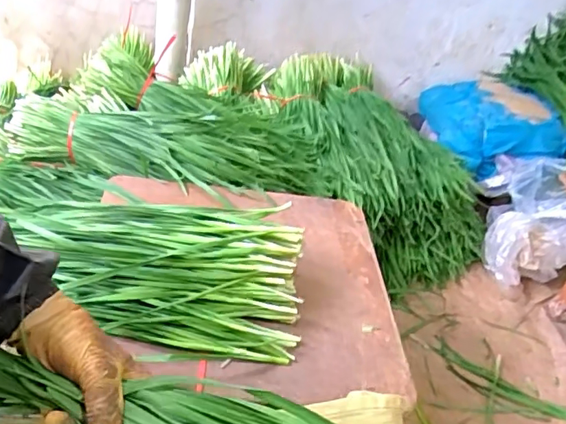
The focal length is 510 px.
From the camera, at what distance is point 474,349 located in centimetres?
113.2

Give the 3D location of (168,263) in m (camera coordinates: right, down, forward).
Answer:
(-0.133, 0.059, 0.575)

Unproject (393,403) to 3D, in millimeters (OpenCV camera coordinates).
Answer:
(81, 148, 408)

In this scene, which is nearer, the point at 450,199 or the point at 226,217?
the point at 226,217

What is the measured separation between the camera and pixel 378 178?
1.156 meters

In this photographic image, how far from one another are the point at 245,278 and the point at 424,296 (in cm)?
72.4

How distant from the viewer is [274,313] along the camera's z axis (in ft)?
1.965

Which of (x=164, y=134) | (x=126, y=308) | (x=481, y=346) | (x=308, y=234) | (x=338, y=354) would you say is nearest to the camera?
(x=126, y=308)

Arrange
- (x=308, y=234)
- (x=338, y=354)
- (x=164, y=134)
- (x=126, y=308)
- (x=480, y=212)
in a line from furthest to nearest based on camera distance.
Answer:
(x=480, y=212)
(x=164, y=134)
(x=308, y=234)
(x=338, y=354)
(x=126, y=308)

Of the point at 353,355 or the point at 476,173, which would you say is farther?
the point at 476,173

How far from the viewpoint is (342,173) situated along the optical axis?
1067 mm

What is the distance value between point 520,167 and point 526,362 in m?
0.492

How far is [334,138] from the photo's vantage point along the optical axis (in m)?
1.129

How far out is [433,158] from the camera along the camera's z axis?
4.125 feet

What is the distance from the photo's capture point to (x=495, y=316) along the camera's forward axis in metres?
1.236

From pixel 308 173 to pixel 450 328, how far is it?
0.452 meters

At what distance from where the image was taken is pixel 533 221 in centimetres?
128.8

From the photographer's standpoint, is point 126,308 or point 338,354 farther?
point 338,354

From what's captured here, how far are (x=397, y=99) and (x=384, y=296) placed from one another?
94.1 centimetres

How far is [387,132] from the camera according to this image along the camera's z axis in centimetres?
120.7

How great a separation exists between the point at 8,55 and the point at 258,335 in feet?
3.432

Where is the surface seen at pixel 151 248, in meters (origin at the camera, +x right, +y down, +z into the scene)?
(-0.155, 0.042, 0.582)

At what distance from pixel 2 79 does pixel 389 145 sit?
959mm
